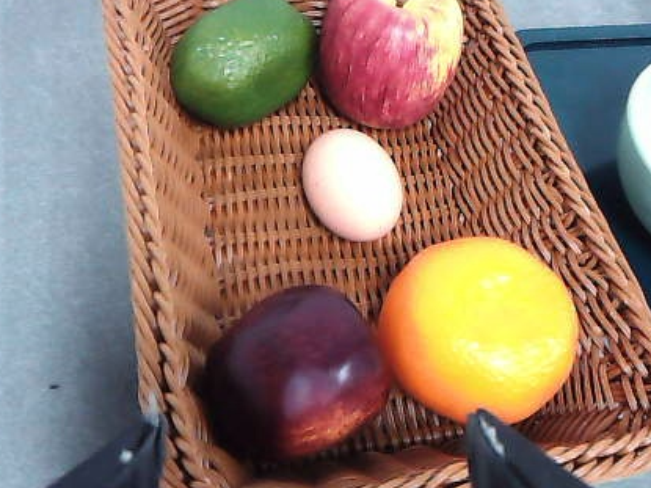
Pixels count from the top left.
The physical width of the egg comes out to 0.054 metres.
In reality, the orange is 0.073 metres wide.
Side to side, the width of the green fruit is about 0.075 metres.
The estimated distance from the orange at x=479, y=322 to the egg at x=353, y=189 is 0.090 metres.
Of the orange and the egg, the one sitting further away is the egg.
